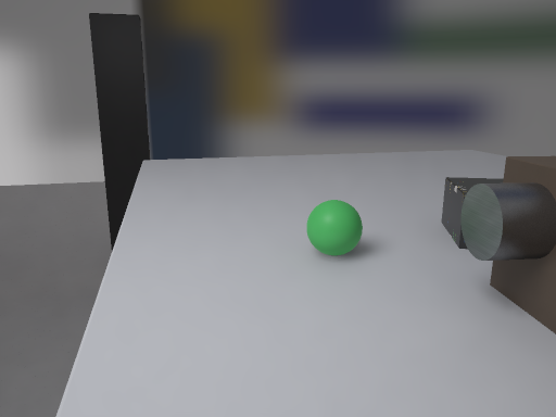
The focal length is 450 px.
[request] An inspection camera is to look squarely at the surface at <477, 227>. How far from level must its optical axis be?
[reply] About 0°.
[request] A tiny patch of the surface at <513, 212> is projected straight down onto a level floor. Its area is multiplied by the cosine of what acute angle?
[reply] About 61°.
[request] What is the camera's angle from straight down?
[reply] About 76°.
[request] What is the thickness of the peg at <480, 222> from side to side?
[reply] About 3.9 cm.
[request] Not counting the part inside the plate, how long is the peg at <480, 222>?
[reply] About 2.9 cm.
